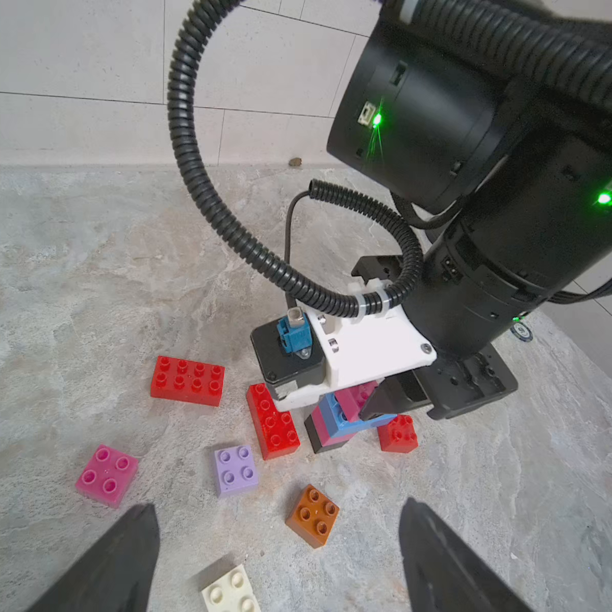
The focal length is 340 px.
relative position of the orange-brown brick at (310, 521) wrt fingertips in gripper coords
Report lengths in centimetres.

Right by 2 centimeters, down by 17 centimeters and forward by 11 centimeters

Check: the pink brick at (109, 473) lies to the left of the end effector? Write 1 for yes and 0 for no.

1

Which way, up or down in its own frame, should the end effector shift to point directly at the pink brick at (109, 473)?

Down

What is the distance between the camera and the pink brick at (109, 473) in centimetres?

25 centimeters

